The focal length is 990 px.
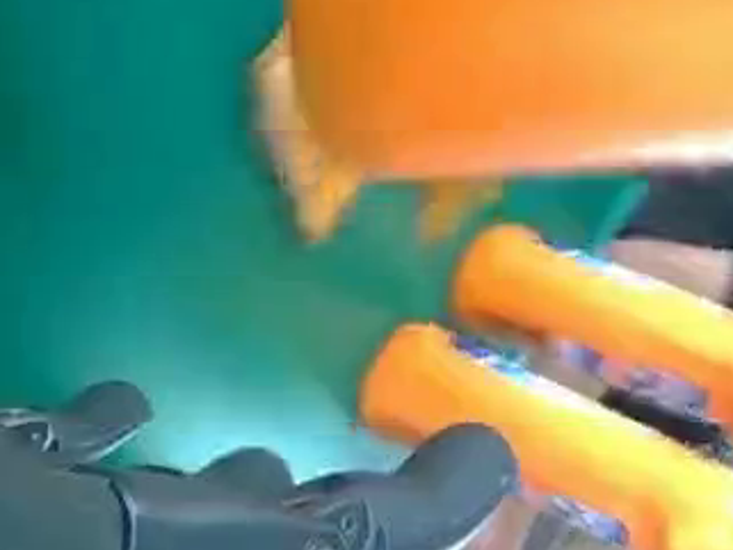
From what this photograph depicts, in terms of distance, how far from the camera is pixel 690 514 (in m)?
0.560

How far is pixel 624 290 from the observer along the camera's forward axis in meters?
0.670

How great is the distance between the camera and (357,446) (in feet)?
2.221

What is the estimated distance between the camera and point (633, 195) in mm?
992
